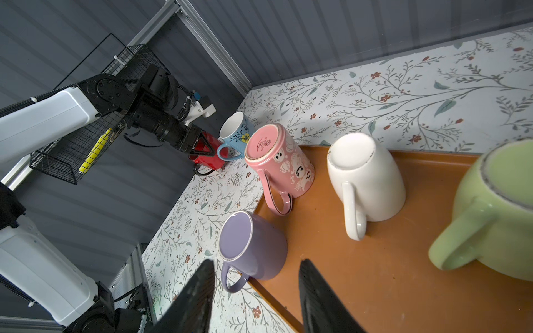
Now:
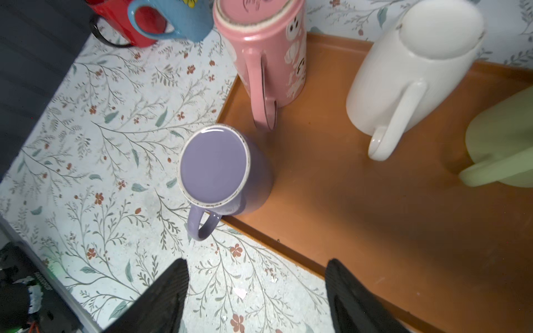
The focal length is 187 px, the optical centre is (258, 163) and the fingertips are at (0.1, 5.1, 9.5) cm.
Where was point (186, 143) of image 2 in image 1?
[225, 221]
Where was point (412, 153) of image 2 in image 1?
[398, 235]
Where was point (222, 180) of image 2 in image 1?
[237, 245]
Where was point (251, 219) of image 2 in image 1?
[269, 285]
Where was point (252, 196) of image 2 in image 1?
[267, 263]
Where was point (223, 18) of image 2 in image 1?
[246, 157]
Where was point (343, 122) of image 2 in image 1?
[340, 208]
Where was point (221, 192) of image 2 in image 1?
[235, 252]
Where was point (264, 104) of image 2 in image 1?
[273, 197]
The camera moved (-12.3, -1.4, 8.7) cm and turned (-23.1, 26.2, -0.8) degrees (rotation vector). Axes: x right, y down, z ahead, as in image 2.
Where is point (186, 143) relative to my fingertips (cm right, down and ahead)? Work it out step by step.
Match in image 1: (225, 221)
Lens distortion: small
With the camera's turn undone = (225, 221) rotated by (23.1, -26.2, 0.8) degrees = (124, 145)
Parallax in x = 124 - 186 = -62 px
Pixels from centre = 124 - 258 = -134 px
Depth = (focal length × move right - pixels from centre × move ahead) / parallax = (187 × (-12.3) - (-134) × 8.7) / (-62) = (-2300.1 - (-1165.8)) / (-62) = -1134.3 / (-62) = 18.3 cm
Right of the camera ≈ -6.9 cm
Down from the camera ≈ -1.8 cm
Offset = (right, down, depth) - fingertips = (-6.9, -1.8, 18.3) - (0.1, 5.1, 9.5) = (-7.0, -6.9, 8.8) cm
Between the fingers? no
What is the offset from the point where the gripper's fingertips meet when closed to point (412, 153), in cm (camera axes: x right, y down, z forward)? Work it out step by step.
Match in image 1: (398, 235)
Lens distortion: small
With the camera's turn undone = (398, 235) rotated by (23.1, -26.2, 0.8) degrees = (288, 151)
Parallax in x = 288 - 412 = -124 px
Pixels from centre = 288 - 258 = 30 px
Depth = (focal length × move right - pixels from centre × move ahead) / parallax = (187 × (-12.3) - 30 × 8.7) / (-124) = (-2300.1 - 261) / (-124) = -2561.1 / (-124) = 20.7 cm
Right of the camera = (x - centre x) × depth / focal length = (412 - 258) × 20.7 / 187 = 17.0 cm
Down from the camera = (y - centre y) × depth / focal length = (153 - 163) × 20.7 / 187 = -1.1 cm
Offset = (right, down, depth) - fingertips = (17.0, -1.1, 20.7) - (0.1, 5.1, 9.5) = (16.9, -6.2, 11.2) cm
Between the fingers? no
